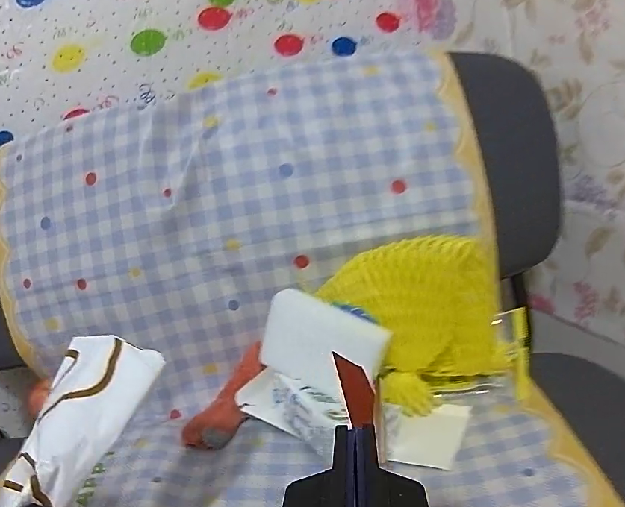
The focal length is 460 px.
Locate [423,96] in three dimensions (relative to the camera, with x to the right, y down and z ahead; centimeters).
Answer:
(11.9, -17.7, 48.1)

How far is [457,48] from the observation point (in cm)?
70.1

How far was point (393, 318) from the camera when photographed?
1.229 ft

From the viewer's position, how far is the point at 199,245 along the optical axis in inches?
18.64

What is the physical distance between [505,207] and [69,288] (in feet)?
1.599

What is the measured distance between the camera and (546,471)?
28.6 cm

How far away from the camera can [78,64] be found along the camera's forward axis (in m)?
0.580

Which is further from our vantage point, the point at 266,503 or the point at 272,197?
the point at 272,197

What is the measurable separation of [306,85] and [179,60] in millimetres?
267

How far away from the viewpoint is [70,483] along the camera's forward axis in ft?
0.523

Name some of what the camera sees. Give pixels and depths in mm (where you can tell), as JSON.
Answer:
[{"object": "flat white card", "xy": [426, 435], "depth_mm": 366}, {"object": "white foam block", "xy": [325, 338], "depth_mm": 368}, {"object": "printed carton", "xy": [306, 412], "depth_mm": 353}, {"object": "yellow foam net", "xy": [422, 297]}]

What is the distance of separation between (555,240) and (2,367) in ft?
2.305

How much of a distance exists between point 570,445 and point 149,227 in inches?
17.48

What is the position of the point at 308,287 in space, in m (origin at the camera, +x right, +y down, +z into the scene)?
(-0.004, 0.036, 0.488)

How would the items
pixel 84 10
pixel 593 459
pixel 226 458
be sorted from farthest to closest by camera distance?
1. pixel 84 10
2. pixel 226 458
3. pixel 593 459

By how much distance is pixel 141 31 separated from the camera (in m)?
0.604

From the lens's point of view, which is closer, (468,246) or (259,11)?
(468,246)

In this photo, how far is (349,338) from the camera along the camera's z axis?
1.182 ft
